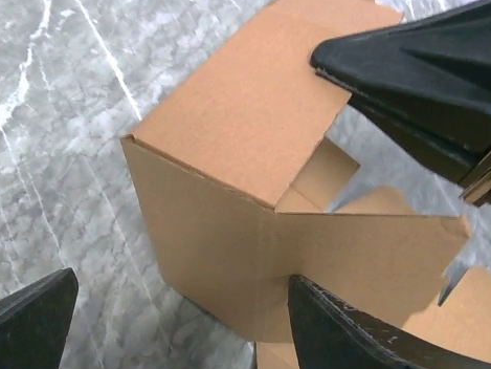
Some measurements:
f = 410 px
Q1. Is the separation between the paper box at x=238, y=173 and the tool tip below 2.8 inches?
A1. yes

